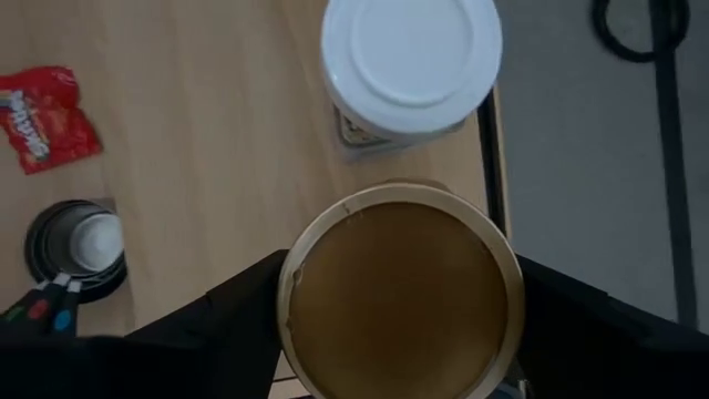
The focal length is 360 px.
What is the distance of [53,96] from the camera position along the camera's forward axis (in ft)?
1.01

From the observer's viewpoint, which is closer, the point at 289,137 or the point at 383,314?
the point at 383,314

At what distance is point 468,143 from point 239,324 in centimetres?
16.4

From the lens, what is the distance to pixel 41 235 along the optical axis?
28.3cm

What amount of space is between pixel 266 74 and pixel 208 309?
0.491 ft

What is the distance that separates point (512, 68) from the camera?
1.12m

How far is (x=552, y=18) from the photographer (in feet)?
3.69

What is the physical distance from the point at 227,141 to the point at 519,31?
47.26 inches

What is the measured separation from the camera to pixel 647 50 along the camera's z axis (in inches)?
45.46

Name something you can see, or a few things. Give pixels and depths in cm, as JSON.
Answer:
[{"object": "white-capped jar", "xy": [410, 61], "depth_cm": 8.6}]

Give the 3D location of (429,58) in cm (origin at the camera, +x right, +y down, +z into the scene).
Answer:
(1.7, -3.4, 8.6)

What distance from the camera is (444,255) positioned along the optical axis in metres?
0.08

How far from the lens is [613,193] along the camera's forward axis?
1173mm

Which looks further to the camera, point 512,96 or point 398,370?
point 512,96

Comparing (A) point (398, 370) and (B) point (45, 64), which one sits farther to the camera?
(B) point (45, 64)

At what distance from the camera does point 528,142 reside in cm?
114.3

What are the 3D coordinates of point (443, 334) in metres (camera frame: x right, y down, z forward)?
(0.019, 0.030, 0.082)

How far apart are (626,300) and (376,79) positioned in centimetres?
147.4
